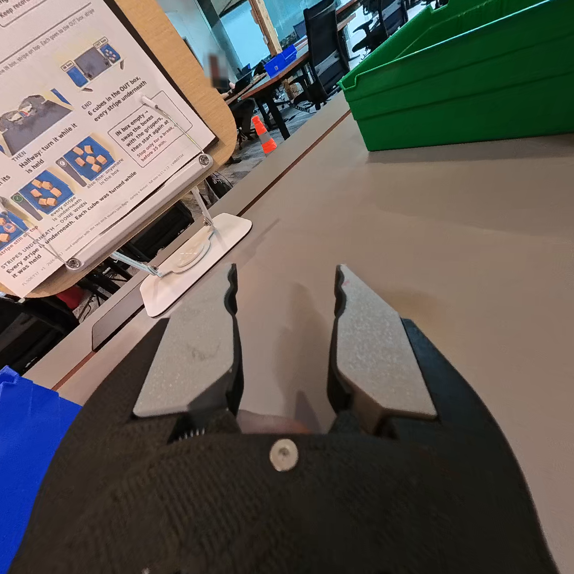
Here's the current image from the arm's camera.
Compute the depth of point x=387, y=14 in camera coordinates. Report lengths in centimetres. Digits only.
271.6

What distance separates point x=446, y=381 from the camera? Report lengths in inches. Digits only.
2.7

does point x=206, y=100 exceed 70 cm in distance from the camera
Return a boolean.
False

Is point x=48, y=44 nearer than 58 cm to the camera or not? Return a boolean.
True

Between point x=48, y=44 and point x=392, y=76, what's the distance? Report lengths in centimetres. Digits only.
35.9

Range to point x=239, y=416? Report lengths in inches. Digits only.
7.7

